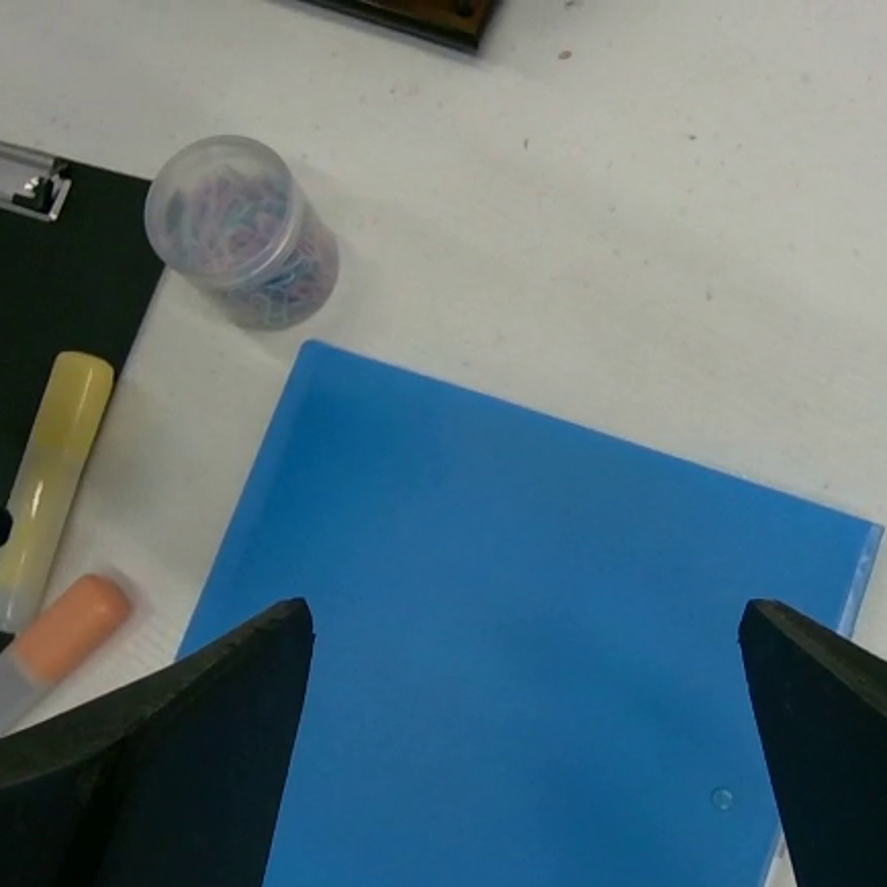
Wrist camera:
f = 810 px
required lateral move for the highlighter located at <82, 618> = Left.
Euclidean distance to the blue folder located at <528, 791> from fingertips = 17 cm.
